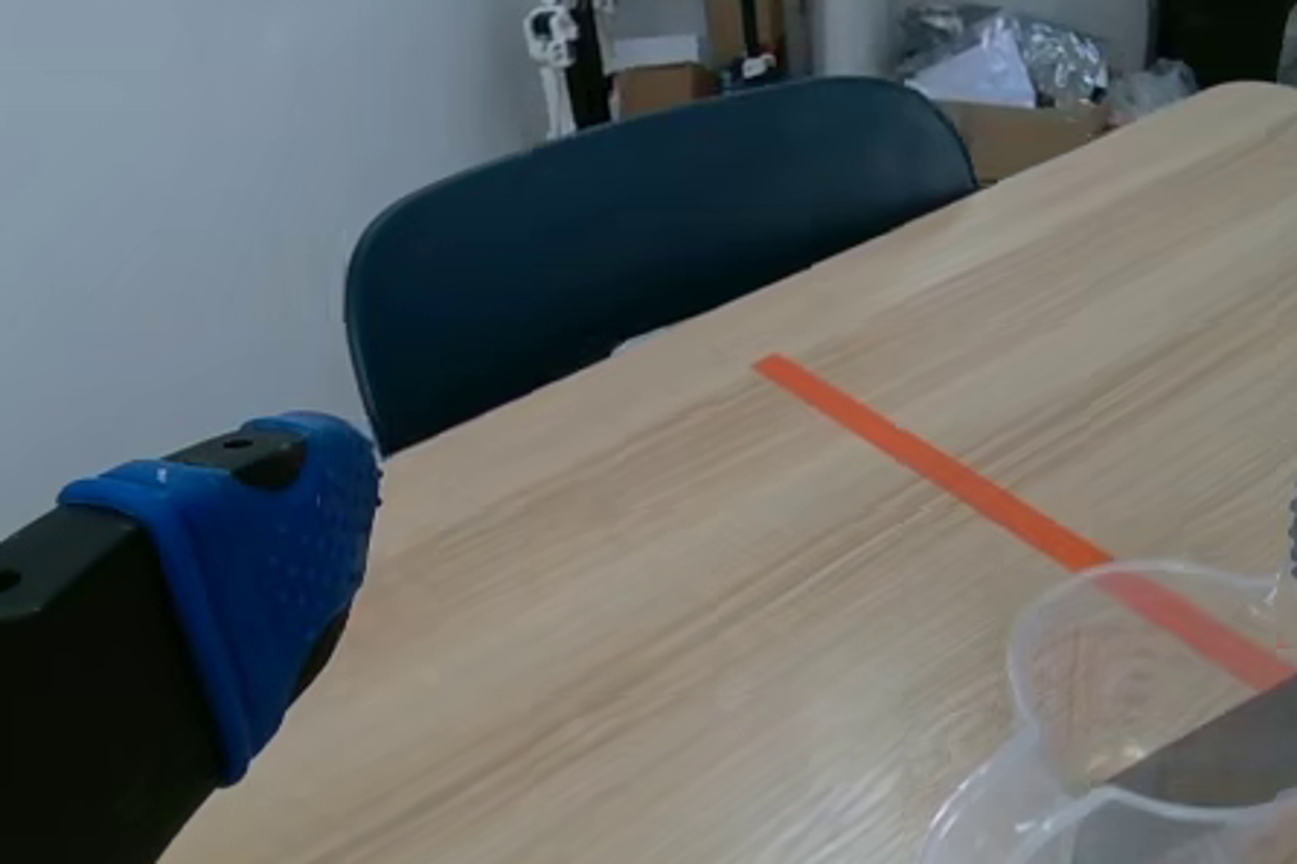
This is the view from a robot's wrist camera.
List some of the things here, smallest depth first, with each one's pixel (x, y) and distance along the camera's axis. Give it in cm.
- dark blue chair: [481, 289], 67.4 cm
- cardboard box: [652, 88], 233.0 cm
- cardboard box: [1004, 141], 233.7 cm
- silver plastic bag: [949, 50], 243.2 cm

